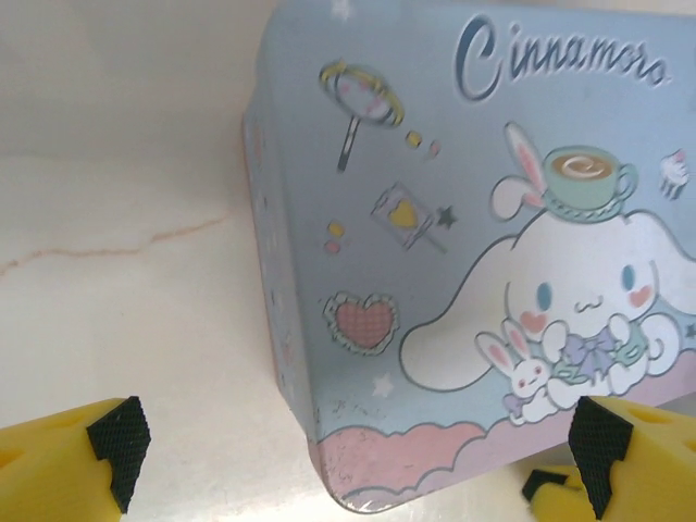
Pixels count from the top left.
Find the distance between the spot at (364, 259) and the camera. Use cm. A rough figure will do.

11 cm or so.

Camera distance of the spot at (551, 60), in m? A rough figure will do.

Maybe 0.12 m.

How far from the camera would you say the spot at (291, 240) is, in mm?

It's about 100 mm away.

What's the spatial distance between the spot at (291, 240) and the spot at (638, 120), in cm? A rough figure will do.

~12 cm

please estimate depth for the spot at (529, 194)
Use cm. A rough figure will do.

Looks like 12 cm.

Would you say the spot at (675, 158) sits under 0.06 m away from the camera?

no

